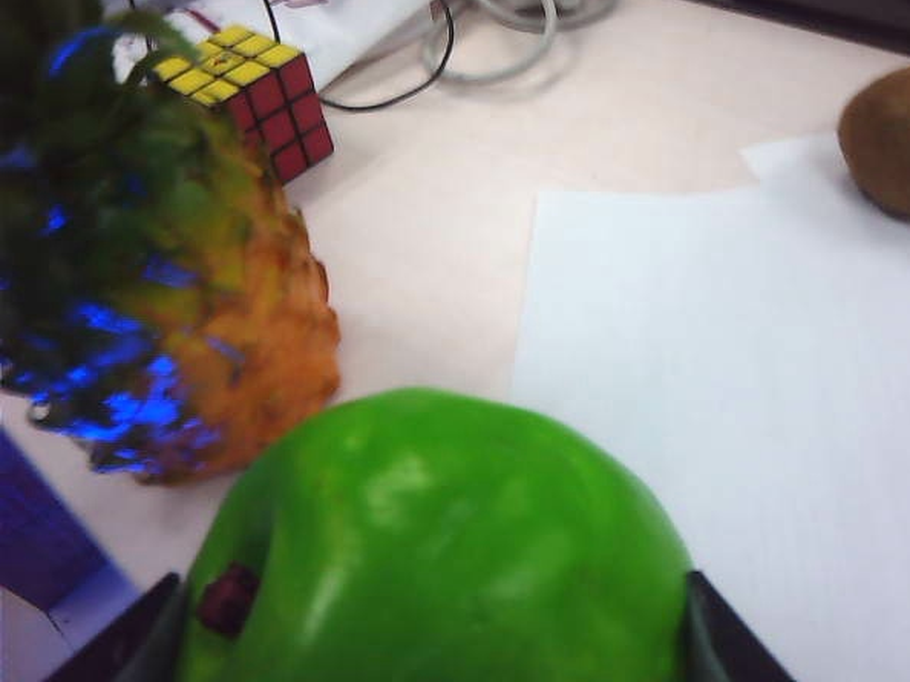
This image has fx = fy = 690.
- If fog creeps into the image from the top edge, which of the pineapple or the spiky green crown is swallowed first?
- the spiky green crown
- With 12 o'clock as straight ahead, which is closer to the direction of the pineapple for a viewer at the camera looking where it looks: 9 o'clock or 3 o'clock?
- 9 o'clock
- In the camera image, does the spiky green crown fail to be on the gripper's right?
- yes
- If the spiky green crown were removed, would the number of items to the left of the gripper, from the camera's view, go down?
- yes
